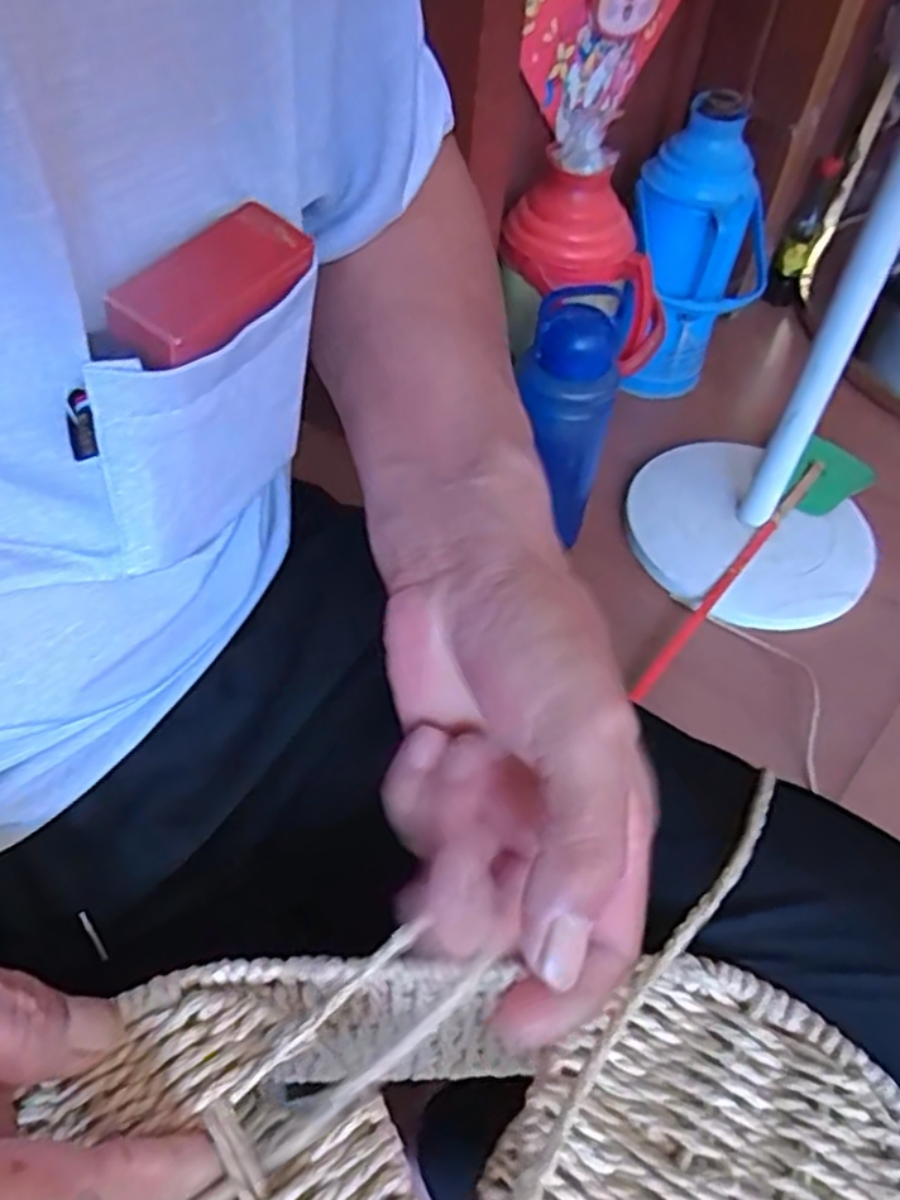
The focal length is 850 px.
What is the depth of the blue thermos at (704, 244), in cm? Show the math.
Edges: (704, 90), (685, 395)
Real size across the view ≈ 39.6 cm
Apparent size = √((704 - 685)² + (395 - 90)²) = 306 px
Distance from the camera = focal length × real size / apparent size = 850 × 39.6 / 306 = 110.0 cm
